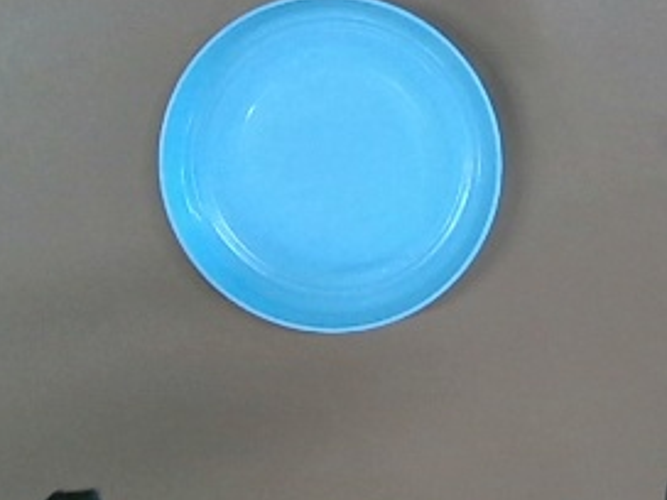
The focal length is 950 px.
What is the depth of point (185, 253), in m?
0.579
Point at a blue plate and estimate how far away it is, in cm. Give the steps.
Position in the image: (332, 160)
Edges: (158, 162), (503, 162)
Apparent size = 503 - 158 = 345 px
True size ~ 20.0 cm
Depth = focal length * true size / apparent size = 950 * 20.0 / 345 = 55.1 cm
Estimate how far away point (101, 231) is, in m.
0.578
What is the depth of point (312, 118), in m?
0.566
